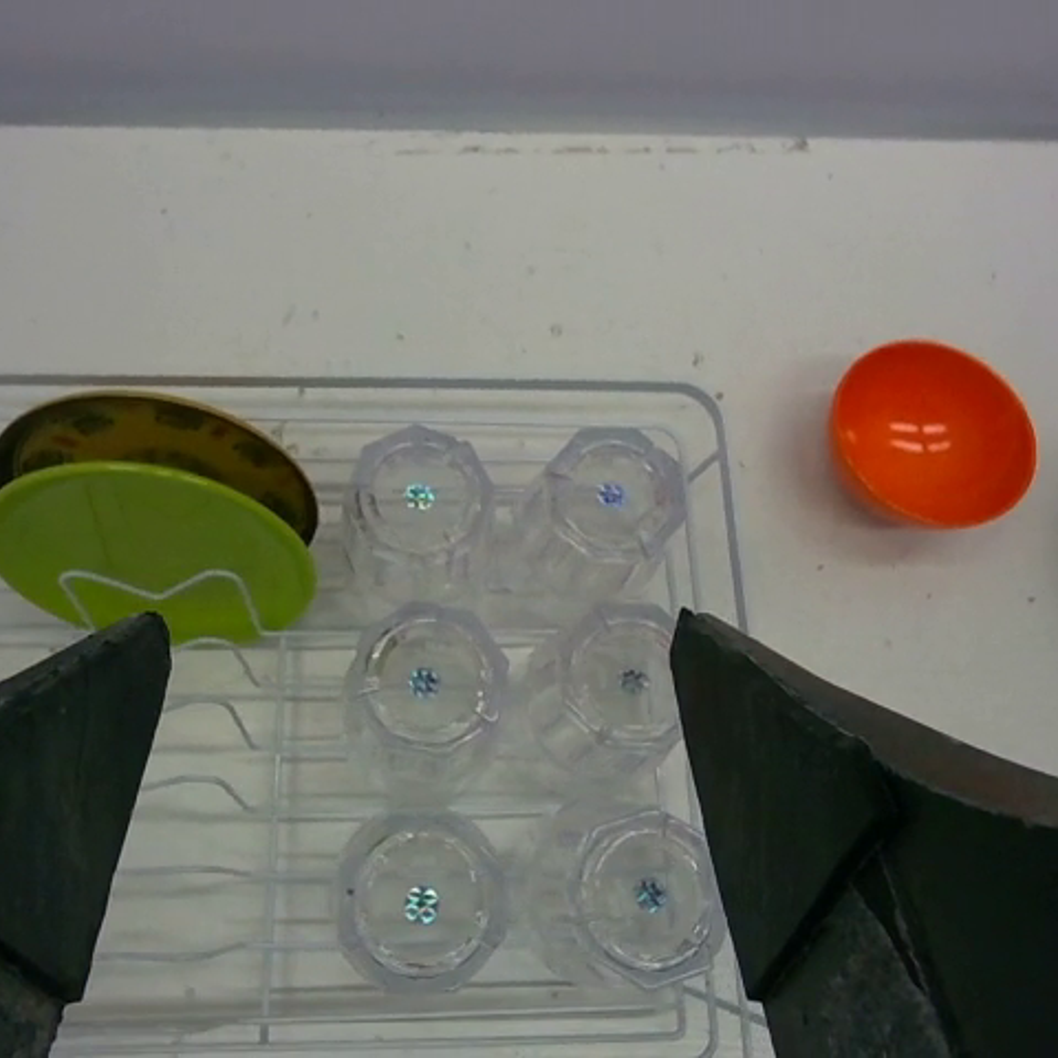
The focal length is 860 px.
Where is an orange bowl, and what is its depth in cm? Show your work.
Location: (933, 435)
Edge pixels: (932, 342), (932, 525)
Span in pixels = 525 - 342 = 183 px
Real span: about 10.6 cm
Depth = focal length * real span / span in pixels = 860 * 10.6 / 183 = 49.8 cm
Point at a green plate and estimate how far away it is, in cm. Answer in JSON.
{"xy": [128, 523], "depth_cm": 36.7}
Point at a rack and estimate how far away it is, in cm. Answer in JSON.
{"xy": [217, 948], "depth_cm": 41.2}
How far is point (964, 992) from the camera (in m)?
0.070
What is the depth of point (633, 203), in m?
0.577
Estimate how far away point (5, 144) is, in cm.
57.0
